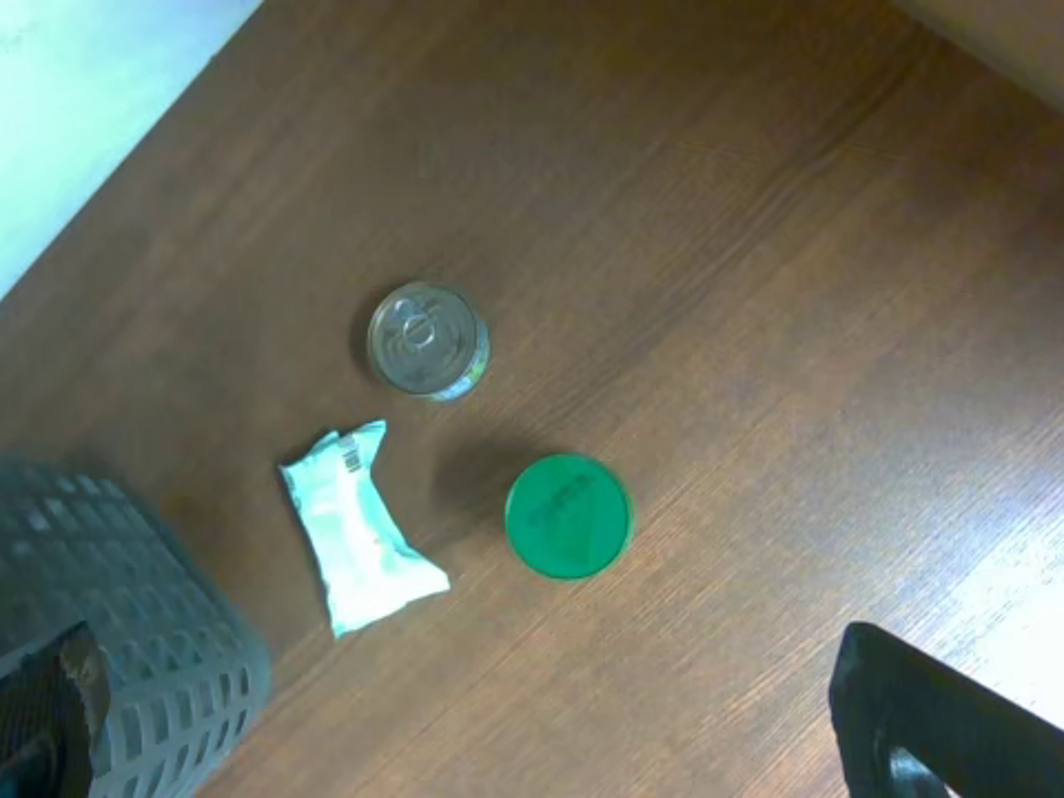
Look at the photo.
### From the viewpoint of someone facing the lens, which side is the green-lidded jar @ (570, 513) on when compared to the pale mint packet @ (377, 575), left or right?
left

### If the green-lidded jar rolls and bumps the pale mint packet @ (377, 575), does the pale mint packet @ (377, 575) get pushed right or left as the camera sees it?
left

